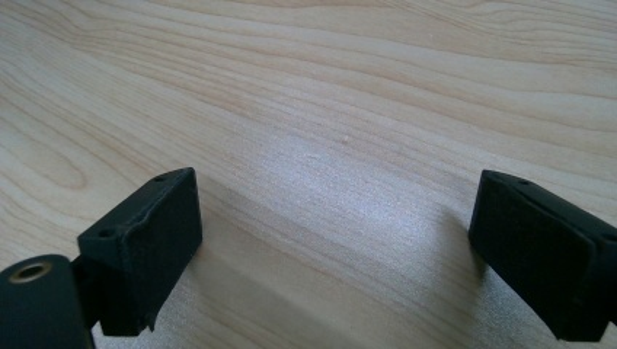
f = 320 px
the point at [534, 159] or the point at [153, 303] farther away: The point at [534, 159]
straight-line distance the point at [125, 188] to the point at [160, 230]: 2.0 inches
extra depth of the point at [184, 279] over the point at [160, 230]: 1.1 inches
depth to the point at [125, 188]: 4.3 inches
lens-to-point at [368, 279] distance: 3.8 inches
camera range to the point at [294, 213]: 4.2 inches
